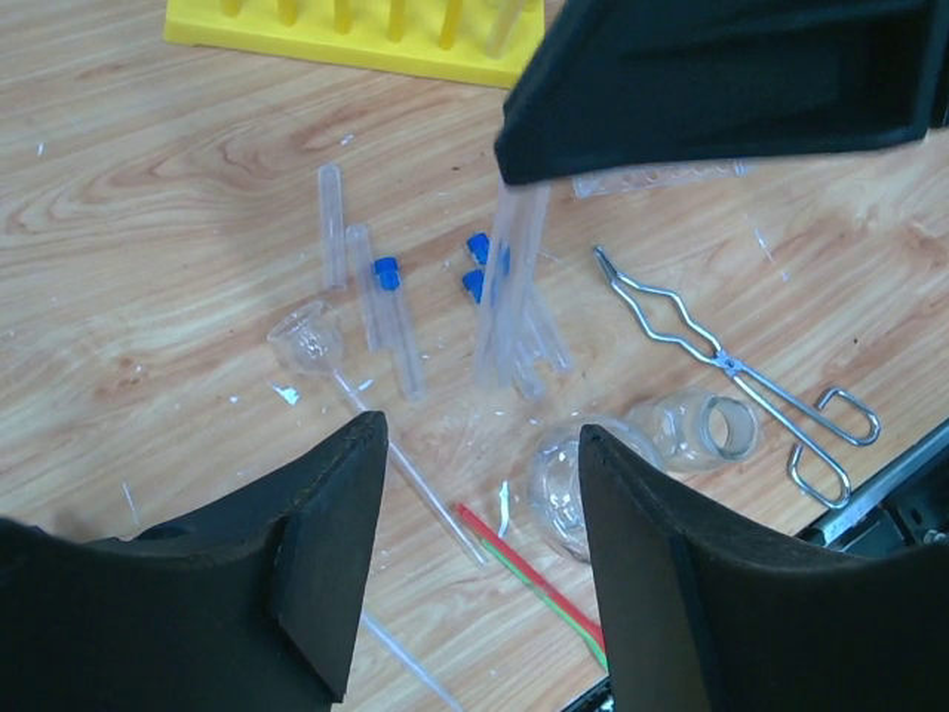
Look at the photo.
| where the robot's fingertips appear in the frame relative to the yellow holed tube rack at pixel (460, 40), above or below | below |
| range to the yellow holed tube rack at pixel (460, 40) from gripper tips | 31.3 centimetres |
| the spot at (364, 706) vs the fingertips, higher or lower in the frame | lower |
